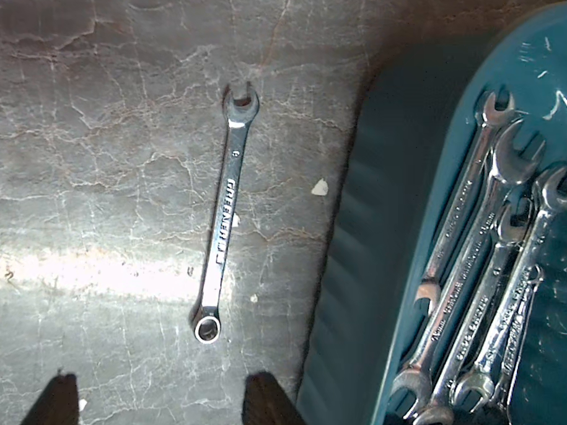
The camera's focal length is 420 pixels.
Tell me which of the point at (500, 411) and the point at (389, 88) is more distant from the lens.
(1) the point at (389, 88) (2) the point at (500, 411)
=> (2)
Please tell me the depth of the point at (523, 230) as seen from the camera.
(1) 0.58 m (2) 0.29 m
=> (2)
How far is the point at (62, 18) from me, looking through this camera?
(1) 0.14 m (2) 0.07 m (3) 0.10 m (4) 0.05 m
=> (1)
Give me the range from the camera to the point at (357, 300).
(1) 0.71 m (2) 0.21 m (3) 0.11 m (4) 0.38 m
=> (2)
Straight-line distance, the point at (389, 88) to the point at (114, 237)?
(1) 0.14 m (2) 0.08 m (3) 0.25 m (4) 0.04 m
=> (1)
Find the depth of the point at (343, 37).
(1) 0.12 m (2) 0.21 m (3) 0.04 m (4) 0.07 m
=> (2)
How far away does the point at (114, 237) sit from the point where this was shot?
(1) 0.18 m (2) 0.43 m (3) 0.28 m (4) 0.12 m
=> (1)
